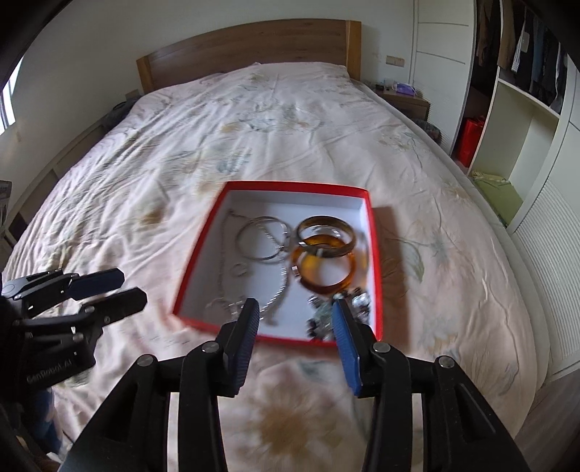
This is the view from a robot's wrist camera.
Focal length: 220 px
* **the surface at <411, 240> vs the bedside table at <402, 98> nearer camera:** the surface at <411, 240>
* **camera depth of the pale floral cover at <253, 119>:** 57.8 centimetres
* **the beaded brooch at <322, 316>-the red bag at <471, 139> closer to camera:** the beaded brooch
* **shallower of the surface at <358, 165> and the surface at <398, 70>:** the surface at <358, 165>
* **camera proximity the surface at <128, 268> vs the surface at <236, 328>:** the surface at <236, 328>
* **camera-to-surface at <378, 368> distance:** 6.8 centimetres
